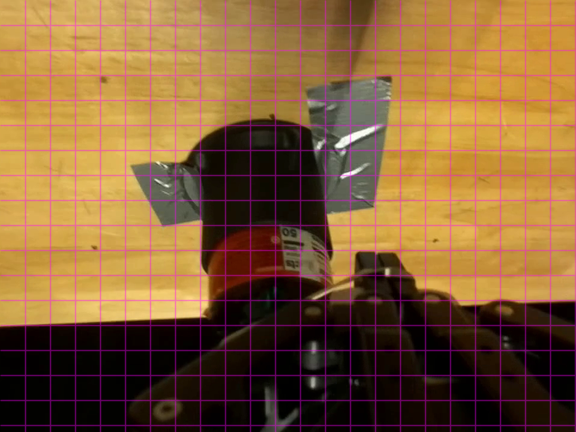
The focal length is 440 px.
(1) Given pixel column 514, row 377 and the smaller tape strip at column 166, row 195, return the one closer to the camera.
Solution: pixel column 514, row 377
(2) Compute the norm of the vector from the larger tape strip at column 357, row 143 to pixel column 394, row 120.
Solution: 2.8 cm
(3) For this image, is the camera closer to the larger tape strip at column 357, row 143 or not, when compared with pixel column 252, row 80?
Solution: no
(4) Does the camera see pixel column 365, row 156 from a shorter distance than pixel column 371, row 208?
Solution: yes
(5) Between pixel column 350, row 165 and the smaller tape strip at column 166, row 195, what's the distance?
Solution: 13.2 cm
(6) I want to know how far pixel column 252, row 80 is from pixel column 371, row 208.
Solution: 15.5 cm
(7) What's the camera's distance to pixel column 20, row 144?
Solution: 26.8 cm
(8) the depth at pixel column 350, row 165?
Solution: 30.6 cm
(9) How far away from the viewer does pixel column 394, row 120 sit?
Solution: 27.7 cm
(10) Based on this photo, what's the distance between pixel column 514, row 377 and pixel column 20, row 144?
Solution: 28.4 cm
